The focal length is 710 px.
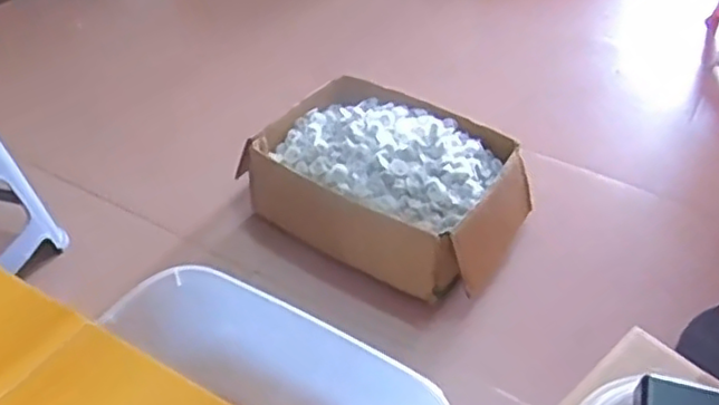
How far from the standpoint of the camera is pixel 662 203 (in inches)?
53.96

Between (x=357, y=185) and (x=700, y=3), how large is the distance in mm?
1159

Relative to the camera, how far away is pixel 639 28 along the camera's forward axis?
6.387 feet

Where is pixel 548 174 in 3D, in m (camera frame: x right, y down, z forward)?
(0.359, -0.053, 1.328)

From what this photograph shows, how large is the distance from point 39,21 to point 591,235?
5.359 feet

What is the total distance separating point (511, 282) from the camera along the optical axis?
1.242 meters

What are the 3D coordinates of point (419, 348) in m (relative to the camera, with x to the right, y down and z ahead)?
(0.101, 0.245, 1.204)

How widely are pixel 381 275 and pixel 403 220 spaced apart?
11.2cm

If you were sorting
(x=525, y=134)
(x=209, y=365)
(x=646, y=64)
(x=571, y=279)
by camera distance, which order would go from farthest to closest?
(x=525, y=134)
(x=646, y=64)
(x=571, y=279)
(x=209, y=365)

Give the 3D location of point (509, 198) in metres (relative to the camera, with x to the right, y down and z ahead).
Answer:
(0.268, -0.008, 1.253)

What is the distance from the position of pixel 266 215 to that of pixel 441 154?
33.9 cm

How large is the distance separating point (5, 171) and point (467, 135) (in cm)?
78.4

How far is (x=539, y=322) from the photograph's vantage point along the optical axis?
1236 millimetres

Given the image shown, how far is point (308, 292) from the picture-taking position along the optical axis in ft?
4.139

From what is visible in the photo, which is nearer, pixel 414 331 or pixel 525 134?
pixel 414 331

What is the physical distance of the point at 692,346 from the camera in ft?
4.173

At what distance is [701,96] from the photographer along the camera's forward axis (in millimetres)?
1602

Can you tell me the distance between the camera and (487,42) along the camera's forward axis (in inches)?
86.40

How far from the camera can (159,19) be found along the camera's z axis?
6.967ft

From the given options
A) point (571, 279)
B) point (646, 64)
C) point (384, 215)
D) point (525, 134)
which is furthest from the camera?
point (525, 134)

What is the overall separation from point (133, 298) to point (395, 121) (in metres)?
0.574

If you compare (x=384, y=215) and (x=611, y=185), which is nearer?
(x=384, y=215)
